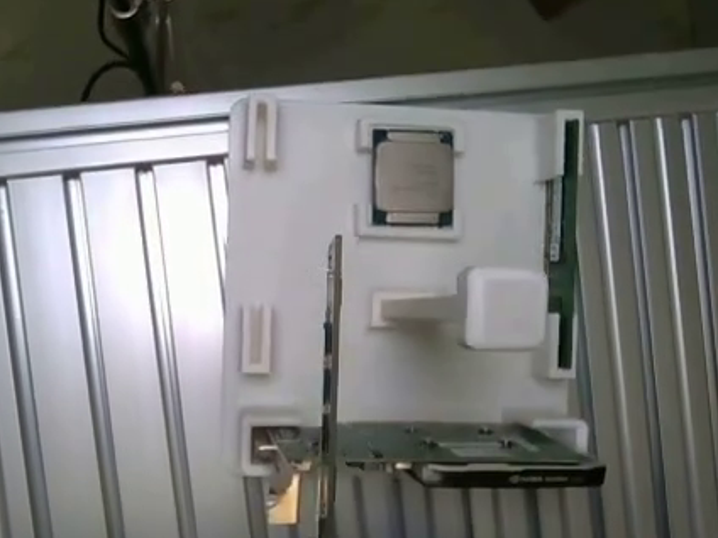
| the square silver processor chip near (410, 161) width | 4 centimeters |
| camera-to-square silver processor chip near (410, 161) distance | 36 centimeters |
